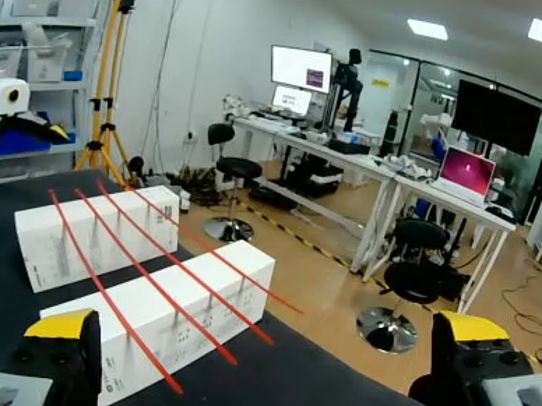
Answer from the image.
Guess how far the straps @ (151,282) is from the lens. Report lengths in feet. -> 0.9 ft
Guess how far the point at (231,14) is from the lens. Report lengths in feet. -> 8.9 ft
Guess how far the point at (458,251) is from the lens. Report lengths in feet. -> 8.6 ft
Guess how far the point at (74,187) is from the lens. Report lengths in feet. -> 2.1 ft
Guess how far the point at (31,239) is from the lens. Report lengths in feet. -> 1.0 ft
